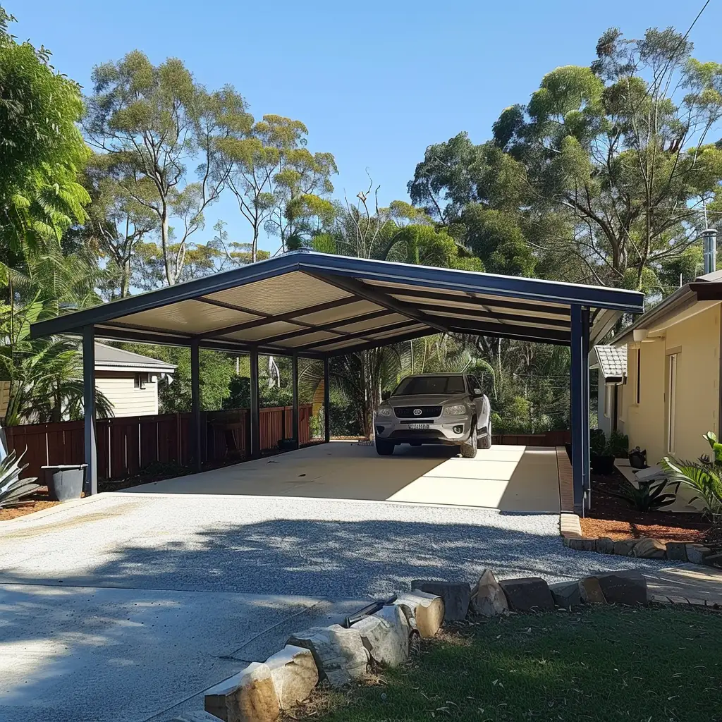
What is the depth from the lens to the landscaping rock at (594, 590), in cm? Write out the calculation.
Opposite edges: (587, 577), (598, 604)
True size across the line of sight ≈ 20.8 cm
Size in pixels = √((598 - 587)² + (604 - 577)²) = 29 px
Focal length ≈ 700 px
Depth = focal length · true size / size in pixels = 700 · 20.8 / 29 = 502.1 cm
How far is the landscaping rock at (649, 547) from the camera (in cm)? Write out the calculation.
Opposite edges: (633, 548), (666, 550)
True size across the line of sight ≈ 30.7 cm
Size in pixels = √((666 - 633)² + (550 - 548)²) = 33 px
Depth = focal length · true size / size in pixels = 700 · 30.7 / 33 = 651.2 cm
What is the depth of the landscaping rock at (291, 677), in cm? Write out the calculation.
Opposite edges: (285, 646), (304, 700)
True size across the line of sight ≈ 28.8 cm
Size in pixels = √((304 - 285)² + (700 - 646)²) = 57 px
Depth = focal length · true size / size in pixels = 700 · 28.8 / 57 = 353.7 cm
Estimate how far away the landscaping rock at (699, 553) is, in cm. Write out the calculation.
Opposite edges: (686, 553), (710, 553)
True size across the line of sight ≈ 21.9 cm
Size in pixels = 710 - 686 = 24 px
Depth = focal length · true size / size in pixels = 700 · 21.9 / 24 = 638.7 cm
